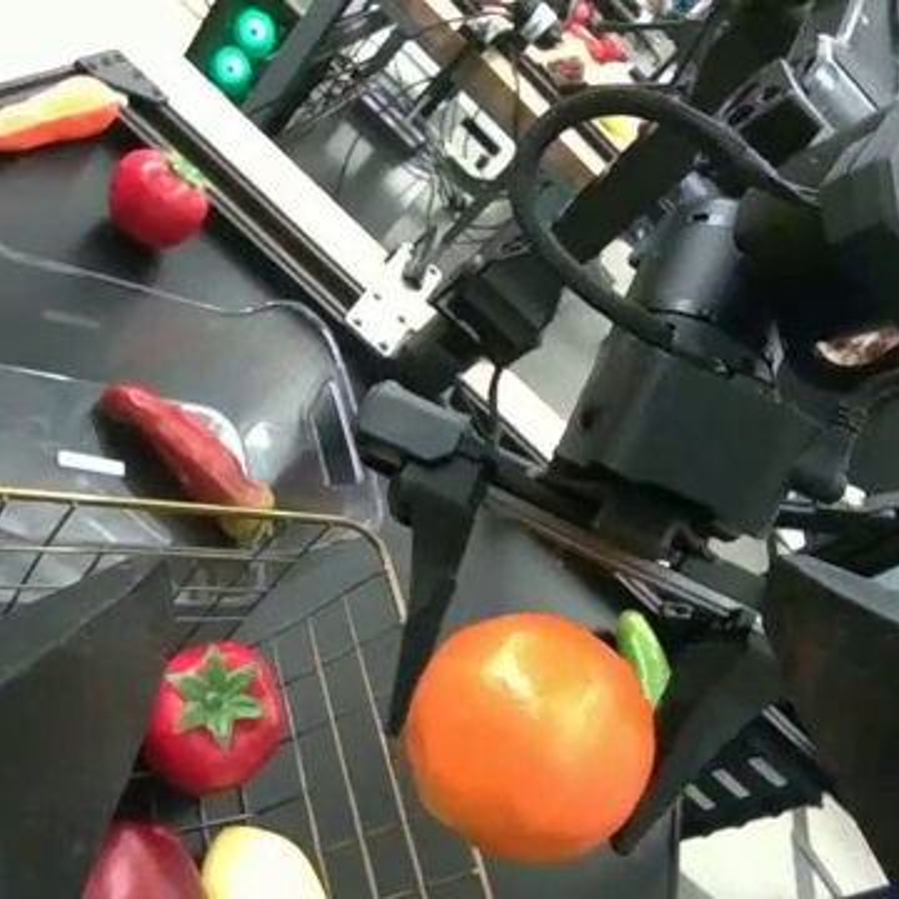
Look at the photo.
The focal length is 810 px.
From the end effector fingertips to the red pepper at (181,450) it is 41 cm.
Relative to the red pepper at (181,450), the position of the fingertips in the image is lower.
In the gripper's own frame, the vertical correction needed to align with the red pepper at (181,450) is 11 cm down.
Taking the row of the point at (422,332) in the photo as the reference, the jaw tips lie below it.
